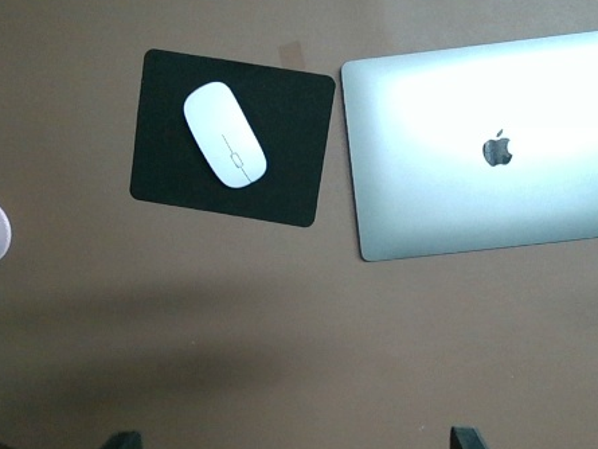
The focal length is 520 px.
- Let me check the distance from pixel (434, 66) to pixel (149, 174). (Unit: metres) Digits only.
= 0.32
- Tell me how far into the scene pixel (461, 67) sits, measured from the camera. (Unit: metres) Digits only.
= 0.53
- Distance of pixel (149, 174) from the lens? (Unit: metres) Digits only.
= 0.58
